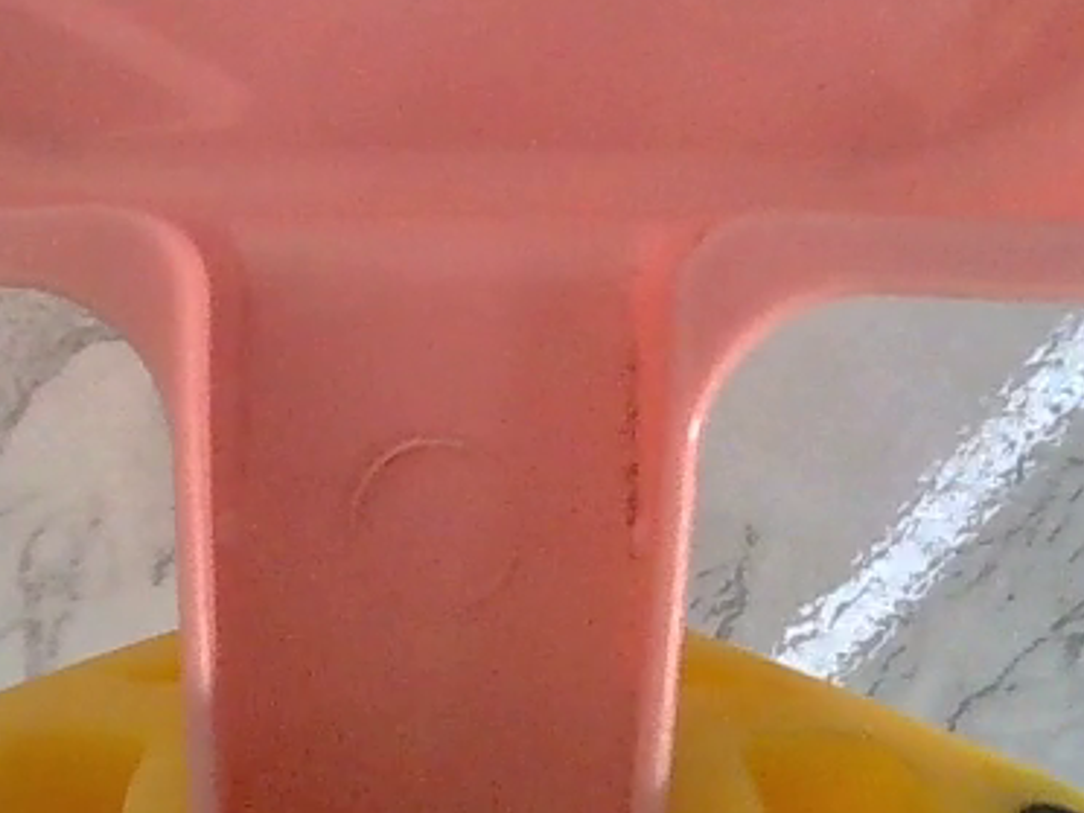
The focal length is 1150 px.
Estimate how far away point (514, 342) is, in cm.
6.0
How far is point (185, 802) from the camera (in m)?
0.063
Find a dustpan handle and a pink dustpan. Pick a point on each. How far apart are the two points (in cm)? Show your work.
Dustpan handle: at (435, 464), depth ≈ 6.1 cm
Pink dustpan: at (441, 21), depth ≈ 10.0 cm
Difference across the image ≈ 3.4 cm
Depth difference = 10.0 - 6.1 = 3.9 cm
Distance = √(difference across the image² + depth difference²) = √(3.4² + 3.9²) = 5.2 cm
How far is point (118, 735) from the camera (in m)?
0.070
